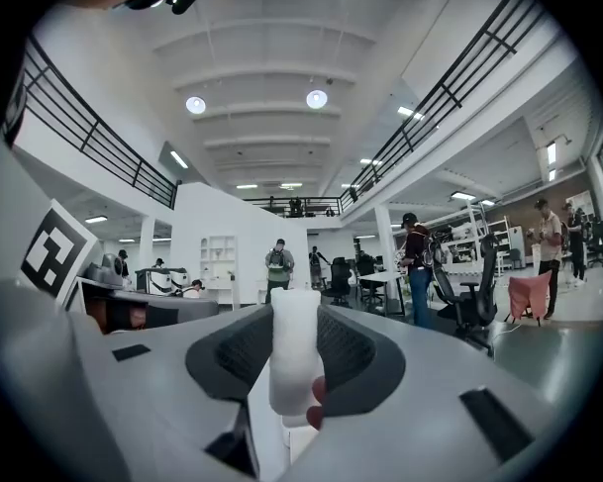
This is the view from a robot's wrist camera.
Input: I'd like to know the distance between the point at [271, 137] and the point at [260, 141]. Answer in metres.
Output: 0.44
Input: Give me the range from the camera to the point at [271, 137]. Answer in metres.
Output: 4.86
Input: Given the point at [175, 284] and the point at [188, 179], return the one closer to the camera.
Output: point at [175, 284]
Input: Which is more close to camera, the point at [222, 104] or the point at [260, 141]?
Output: point at [222, 104]
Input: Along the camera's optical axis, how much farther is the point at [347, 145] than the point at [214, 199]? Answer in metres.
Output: 0.88
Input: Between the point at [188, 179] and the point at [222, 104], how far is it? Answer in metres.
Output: 4.03
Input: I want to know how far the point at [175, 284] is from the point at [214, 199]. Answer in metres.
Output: 2.31
